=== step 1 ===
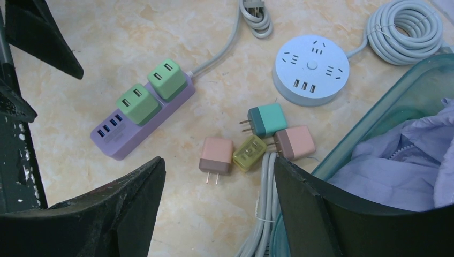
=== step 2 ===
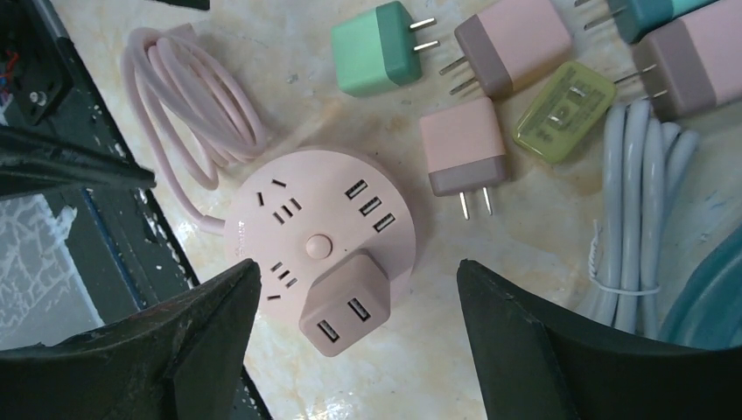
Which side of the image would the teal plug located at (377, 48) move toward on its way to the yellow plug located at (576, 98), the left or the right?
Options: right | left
right

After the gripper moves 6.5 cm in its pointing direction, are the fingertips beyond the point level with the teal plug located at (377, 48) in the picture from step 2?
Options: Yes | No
No

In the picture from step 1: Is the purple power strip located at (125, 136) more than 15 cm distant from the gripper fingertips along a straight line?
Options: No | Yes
Yes

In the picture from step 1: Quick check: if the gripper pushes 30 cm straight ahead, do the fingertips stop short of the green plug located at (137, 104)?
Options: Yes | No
No

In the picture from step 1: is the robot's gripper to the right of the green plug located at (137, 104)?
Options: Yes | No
Yes

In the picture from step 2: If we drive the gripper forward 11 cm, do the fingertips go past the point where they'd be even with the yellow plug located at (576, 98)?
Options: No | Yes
Yes

